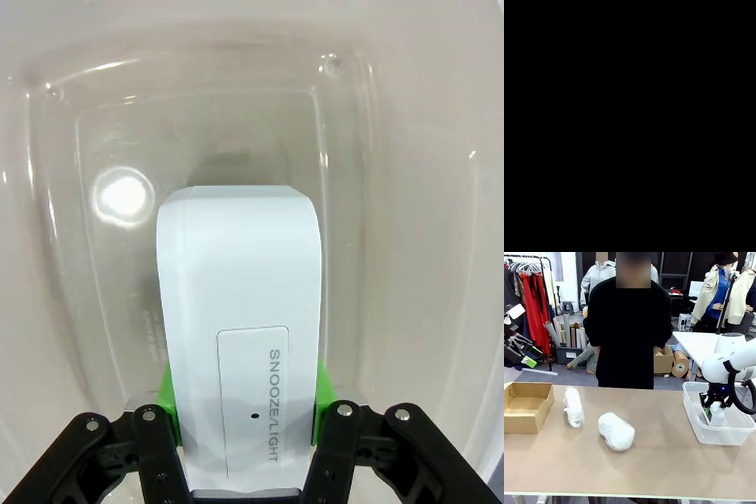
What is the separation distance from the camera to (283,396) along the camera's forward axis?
11.9 cm

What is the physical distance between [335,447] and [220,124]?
0.138 m

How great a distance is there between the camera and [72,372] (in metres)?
0.196

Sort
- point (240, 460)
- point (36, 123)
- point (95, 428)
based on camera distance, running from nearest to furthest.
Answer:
point (95, 428) < point (240, 460) < point (36, 123)

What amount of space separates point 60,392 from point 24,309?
0.057m

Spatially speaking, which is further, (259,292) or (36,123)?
(36,123)

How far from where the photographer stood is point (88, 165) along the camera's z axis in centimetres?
16.5

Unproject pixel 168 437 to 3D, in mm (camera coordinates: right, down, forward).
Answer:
(-23, 53, 98)

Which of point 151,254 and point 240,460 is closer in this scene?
point 240,460

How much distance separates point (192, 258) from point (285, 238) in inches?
1.04

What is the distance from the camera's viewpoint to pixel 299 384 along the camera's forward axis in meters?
0.119

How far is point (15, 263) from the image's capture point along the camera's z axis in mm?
174

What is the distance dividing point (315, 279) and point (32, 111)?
0.150 meters

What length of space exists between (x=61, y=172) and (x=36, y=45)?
0.216ft

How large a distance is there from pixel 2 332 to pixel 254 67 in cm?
19.6

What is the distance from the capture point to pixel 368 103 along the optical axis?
170 mm

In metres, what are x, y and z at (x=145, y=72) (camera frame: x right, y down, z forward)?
(-0.048, -0.081, 0.156)

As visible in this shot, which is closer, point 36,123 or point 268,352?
point 268,352

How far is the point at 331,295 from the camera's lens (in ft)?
0.651

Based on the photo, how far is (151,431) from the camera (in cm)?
10.1

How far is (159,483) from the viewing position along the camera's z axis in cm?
8.1

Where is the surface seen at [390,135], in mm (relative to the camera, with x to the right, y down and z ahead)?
(67, -56, 171)

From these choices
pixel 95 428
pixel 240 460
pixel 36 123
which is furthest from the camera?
pixel 36 123
